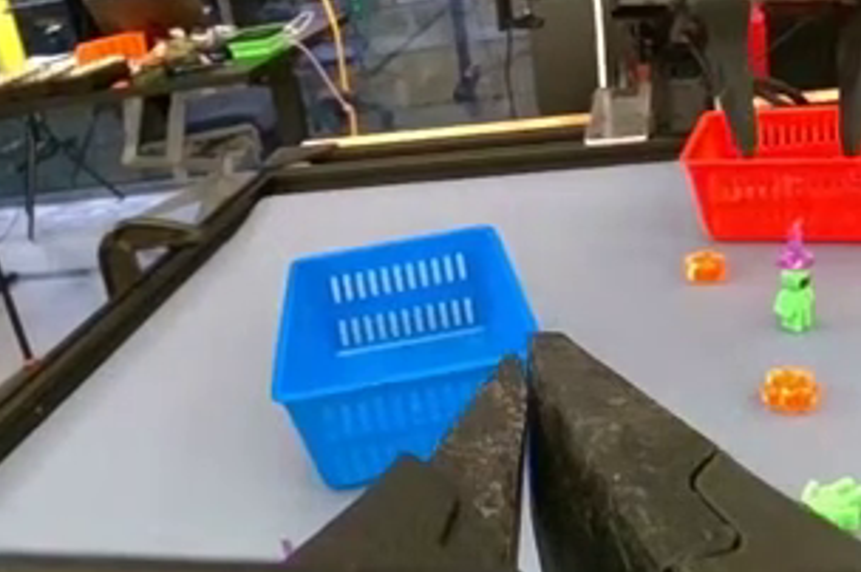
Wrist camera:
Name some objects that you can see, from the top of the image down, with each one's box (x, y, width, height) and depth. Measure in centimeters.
- green tray: [229, 25, 63, 37], 217.3 cm
- blue plastic basket: [272, 227, 263, 260], 50.3 cm
- orange pumpkin toy: [683, 249, 45, 37], 51.9 cm
- green toy figure: [773, 269, 43, 65], 44.9 cm
- orange pumpkin toy: [759, 368, 62, 45], 39.2 cm

